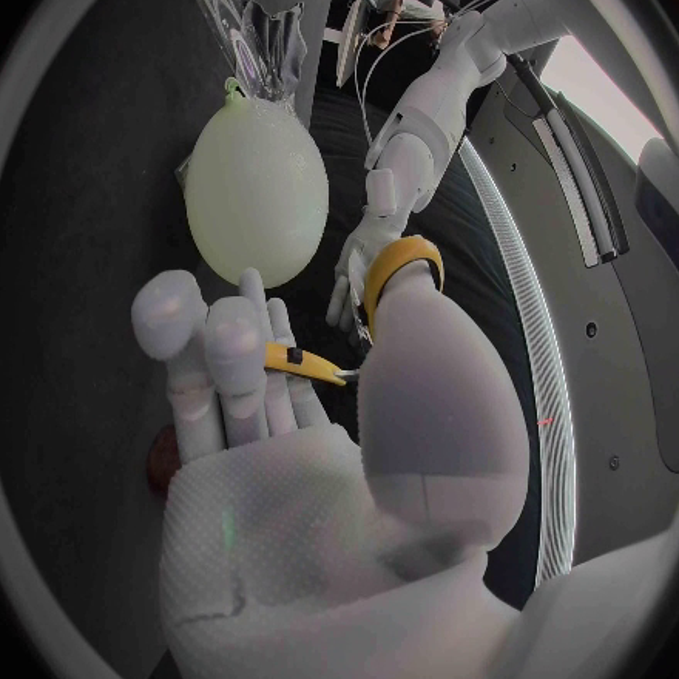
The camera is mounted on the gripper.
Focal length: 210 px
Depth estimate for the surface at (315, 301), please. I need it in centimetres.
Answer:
81.7 centimetres
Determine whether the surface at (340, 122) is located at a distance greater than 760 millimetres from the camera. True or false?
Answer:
true
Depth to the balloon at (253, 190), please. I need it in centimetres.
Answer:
14.3 centimetres
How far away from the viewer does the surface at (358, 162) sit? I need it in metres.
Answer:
1.255 metres
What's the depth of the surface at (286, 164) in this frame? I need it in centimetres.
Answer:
14.3 centimetres
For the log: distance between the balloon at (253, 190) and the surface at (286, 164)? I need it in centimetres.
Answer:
3.2 centimetres
